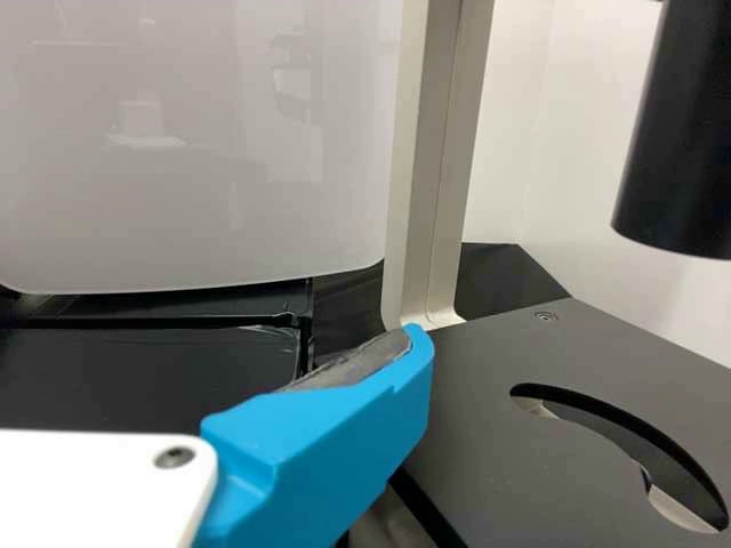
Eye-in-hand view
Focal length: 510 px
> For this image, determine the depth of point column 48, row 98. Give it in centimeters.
31.8 centimeters
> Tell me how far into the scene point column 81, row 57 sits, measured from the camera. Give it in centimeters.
31.2 centimeters
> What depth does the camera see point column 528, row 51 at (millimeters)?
785 millimeters
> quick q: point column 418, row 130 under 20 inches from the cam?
yes
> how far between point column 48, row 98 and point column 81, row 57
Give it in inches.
1.3 inches
